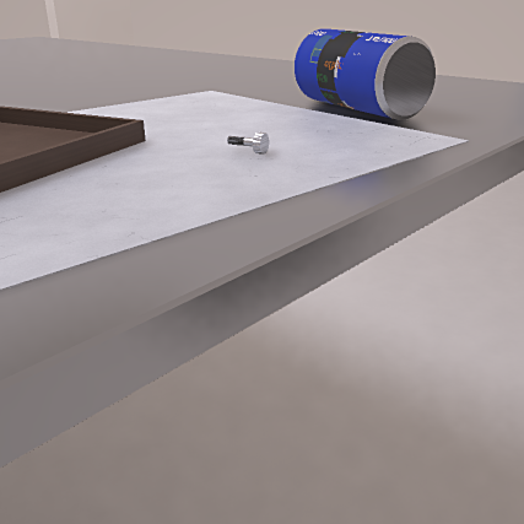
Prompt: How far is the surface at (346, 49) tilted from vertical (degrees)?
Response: Approx. 40 deg

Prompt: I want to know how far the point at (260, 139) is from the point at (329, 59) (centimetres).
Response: Approx. 15.5 cm

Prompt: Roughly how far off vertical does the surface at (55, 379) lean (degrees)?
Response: Approx. 0 deg

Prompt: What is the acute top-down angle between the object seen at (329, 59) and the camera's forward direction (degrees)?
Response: Approx. 30 deg

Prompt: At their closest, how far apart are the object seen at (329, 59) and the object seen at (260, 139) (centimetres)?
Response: Approx. 11.4 cm

